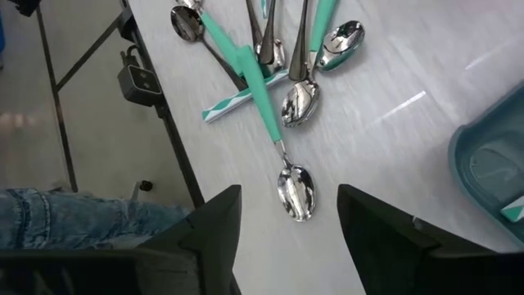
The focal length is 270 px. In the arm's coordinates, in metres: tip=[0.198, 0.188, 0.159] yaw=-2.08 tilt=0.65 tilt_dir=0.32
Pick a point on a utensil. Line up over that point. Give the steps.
Utensil: pixel (295, 188)
Where the gripper would land: (358, 178)
Error right in the picture ~ -0.057 m
Error up in the picture ~ -0.011 m
Picture right, in the arm's axes = (cos(yaw), sin(yaw)) = (cos(-2.08), sin(-2.08)) = (-0.487, -0.873)
Picture up, in the arm's axes = (-sin(yaw), cos(yaw)) = (0.873, -0.487)
Move = error right * picture right + error up * picture up = -0.057 * (-0.487, -0.873) + (-0.011) * (0.873, -0.487) = (0.018, 0.055) m
Goal = tip + move = (0.198, 0.188) + (0.018, 0.055) = (0.216, 0.243) m
Distance to move = sqrt(0.018**2 + 0.055**2) = 0.058 m
Lined up to begin with (within 0.02 m)? 0.058 >= 0.02, so no
